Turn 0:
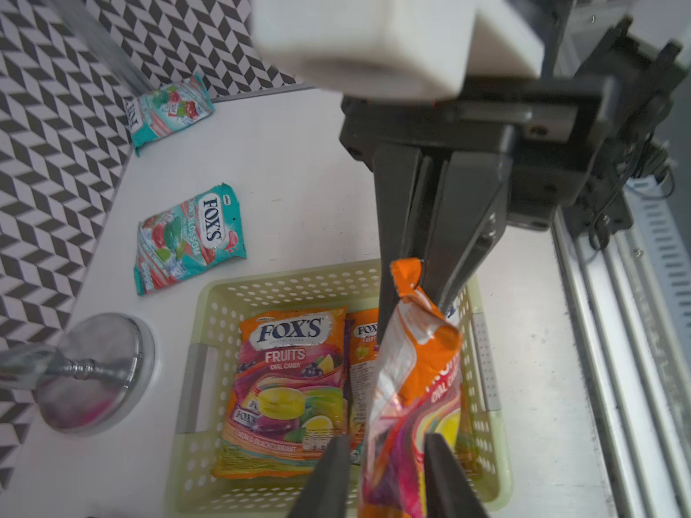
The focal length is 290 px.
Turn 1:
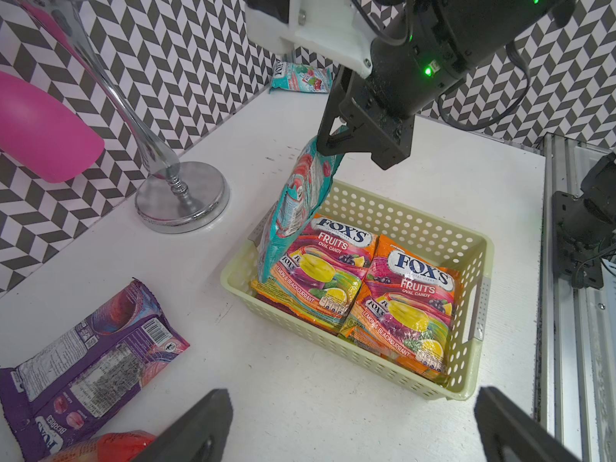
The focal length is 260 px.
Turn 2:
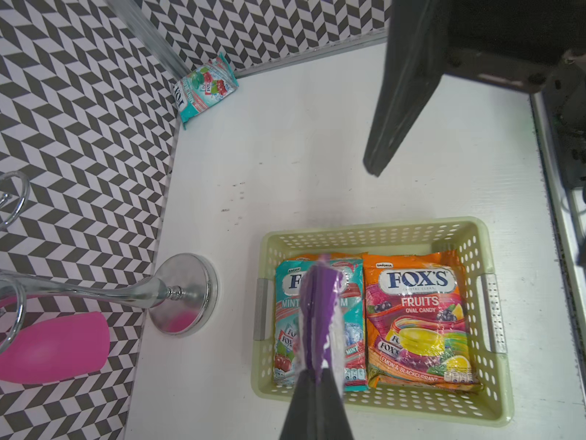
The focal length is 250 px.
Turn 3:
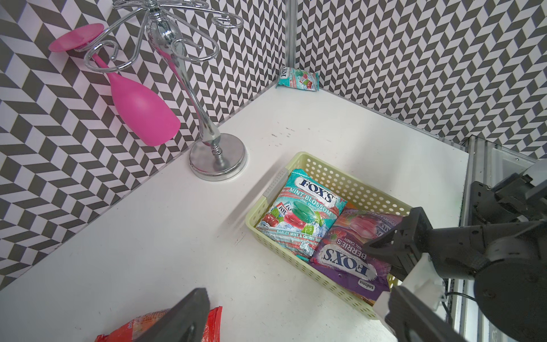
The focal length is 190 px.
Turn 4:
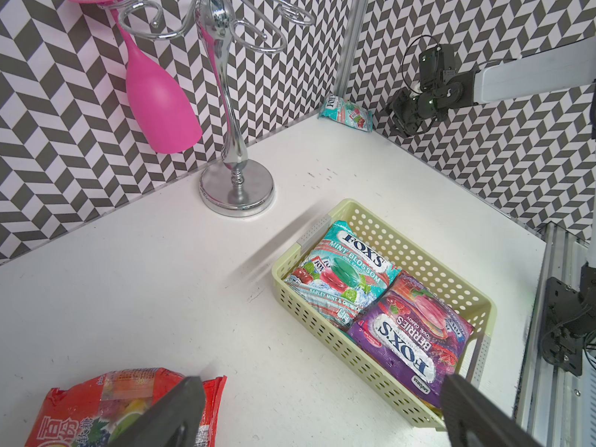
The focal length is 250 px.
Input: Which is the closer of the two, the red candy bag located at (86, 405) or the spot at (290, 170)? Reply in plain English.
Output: Comparing the red candy bag located at (86, 405) and the spot at (290, 170), the smaller distance from the camera belongs to the red candy bag located at (86, 405).
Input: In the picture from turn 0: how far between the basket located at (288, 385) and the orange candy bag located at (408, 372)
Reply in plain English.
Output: The segment joining the basket located at (288, 385) and the orange candy bag located at (408, 372) has a length of 9.7 inches.
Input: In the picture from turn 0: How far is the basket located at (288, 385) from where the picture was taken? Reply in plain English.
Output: The basket located at (288, 385) has a depth from the camera of 12.1 inches.
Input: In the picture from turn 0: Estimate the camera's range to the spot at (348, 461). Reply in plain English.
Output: By my estimate, the spot at (348, 461) is 3.1 inches from the camera.
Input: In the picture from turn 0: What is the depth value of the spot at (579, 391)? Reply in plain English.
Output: The distance from the camera to the spot at (579, 391) is 10.8 inches.
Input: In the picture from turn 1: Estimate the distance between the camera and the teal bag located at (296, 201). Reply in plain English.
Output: The photo places the teal bag located at (296, 201) at a depth of 9.5 inches.
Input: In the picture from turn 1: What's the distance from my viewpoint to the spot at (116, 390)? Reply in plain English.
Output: From where the picture was taken, the spot at (116, 390) is about 12.2 inches away.
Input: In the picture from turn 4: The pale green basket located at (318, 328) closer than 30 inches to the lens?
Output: yes
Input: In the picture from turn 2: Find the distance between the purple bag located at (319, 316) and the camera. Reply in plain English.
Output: The purple bag located at (319, 316) sits 3.7 inches from the camera.
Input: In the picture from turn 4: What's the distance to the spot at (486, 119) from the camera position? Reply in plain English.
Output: The spot at (486, 119) appears at a camera distance of 24.5 inches.
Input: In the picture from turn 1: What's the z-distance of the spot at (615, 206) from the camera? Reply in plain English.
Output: The camera is separated from the spot at (615, 206) by 11.8 inches.
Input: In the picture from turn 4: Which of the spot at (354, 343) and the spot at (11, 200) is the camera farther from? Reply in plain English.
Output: Looking at the spot at (354, 343) and the spot at (11, 200), the one further back is the spot at (11, 200).
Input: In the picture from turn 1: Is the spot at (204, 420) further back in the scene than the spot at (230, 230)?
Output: no
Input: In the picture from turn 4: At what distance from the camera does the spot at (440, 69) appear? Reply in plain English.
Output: Relative to the camera, the spot at (440, 69) sits at a depth of 21.8 inches.
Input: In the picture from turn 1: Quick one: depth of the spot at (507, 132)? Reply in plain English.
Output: The distance from the camera to the spot at (507, 132) is 23.8 inches.
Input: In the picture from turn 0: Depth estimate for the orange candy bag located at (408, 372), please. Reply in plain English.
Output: Looking through the camera, the orange candy bag located at (408, 372) is about 3.7 inches away.
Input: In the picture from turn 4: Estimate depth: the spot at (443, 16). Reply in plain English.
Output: The photo places the spot at (443, 16) at a depth of 23.0 inches.
